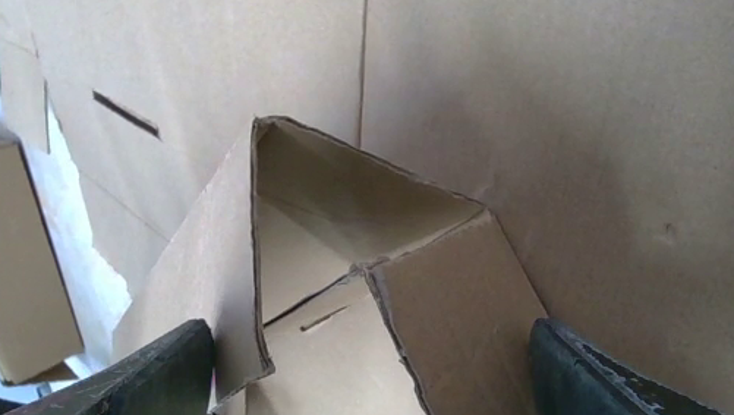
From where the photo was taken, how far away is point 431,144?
17.4 centimetres

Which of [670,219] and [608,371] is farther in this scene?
[670,219]

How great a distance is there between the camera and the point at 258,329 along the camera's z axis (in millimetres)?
124

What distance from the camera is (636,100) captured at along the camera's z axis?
12.8 cm

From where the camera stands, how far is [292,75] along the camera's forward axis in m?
0.210

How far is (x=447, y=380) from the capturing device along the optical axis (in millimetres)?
121

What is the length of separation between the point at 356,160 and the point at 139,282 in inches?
10.95

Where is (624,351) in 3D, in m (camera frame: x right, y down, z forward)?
(0.061, 0.034, 0.146)

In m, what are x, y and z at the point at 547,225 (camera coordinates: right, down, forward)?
(0.044, 0.004, 0.153)

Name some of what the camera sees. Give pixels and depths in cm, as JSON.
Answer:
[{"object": "box", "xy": [353, 204], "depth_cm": 15.5}]

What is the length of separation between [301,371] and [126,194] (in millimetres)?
153

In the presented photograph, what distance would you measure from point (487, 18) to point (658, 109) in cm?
4.6

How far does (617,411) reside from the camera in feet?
0.303

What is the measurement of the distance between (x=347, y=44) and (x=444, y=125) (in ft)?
0.133

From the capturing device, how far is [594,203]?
14.1 centimetres

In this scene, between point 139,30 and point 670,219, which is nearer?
point 670,219

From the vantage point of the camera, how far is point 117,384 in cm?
9.9

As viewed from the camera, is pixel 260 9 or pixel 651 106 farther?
pixel 260 9
